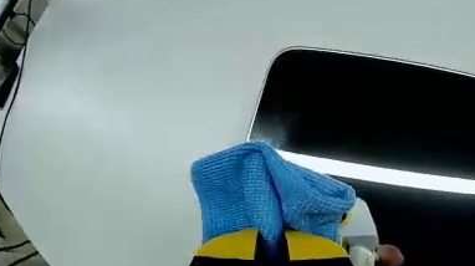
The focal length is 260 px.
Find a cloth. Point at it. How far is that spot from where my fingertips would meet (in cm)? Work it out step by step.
Where the fingertips would meet: pixel (278, 222), depth ≈ 12.8 cm
Cloth: pixel (249, 188), depth ≈ 11.0 cm
Ahead = object depth - fingertip depth = 11.0 - 12.8 = -1.8 cm
Right of the fingertips ≈ -1.4 cm
Down from the fingertips ≈ -2.4 cm
Distance = sqrt(ahead^2 + right^2 + down^2) = sqrt((-1.8)^2 + (-1.4)^2 + (-2.4)^2) = 3.3 cm
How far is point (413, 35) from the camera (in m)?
0.151
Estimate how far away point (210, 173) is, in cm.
11.6
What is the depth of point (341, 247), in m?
0.086
